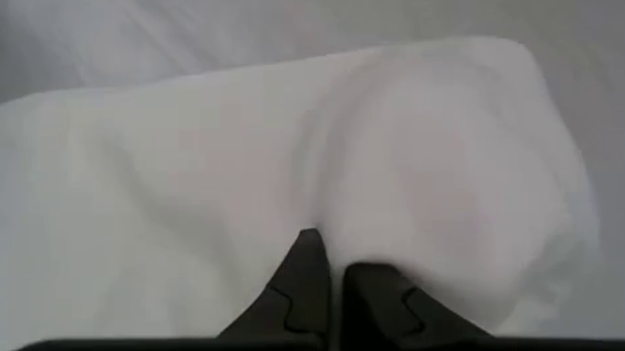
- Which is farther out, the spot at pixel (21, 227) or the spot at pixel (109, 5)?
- I think the spot at pixel (109, 5).
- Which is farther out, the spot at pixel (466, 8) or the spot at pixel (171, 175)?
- I think the spot at pixel (466, 8).
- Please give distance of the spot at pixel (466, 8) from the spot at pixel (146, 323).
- 20.4 centimetres
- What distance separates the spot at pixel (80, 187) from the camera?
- The depth is 15.7 centimetres.
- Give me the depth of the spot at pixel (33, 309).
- Around 14.9 centimetres.
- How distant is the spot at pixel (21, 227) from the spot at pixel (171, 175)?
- That's roughly 6.4 centimetres.
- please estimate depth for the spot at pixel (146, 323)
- The camera is 13.8 centimetres from the spot at pixel (146, 323).
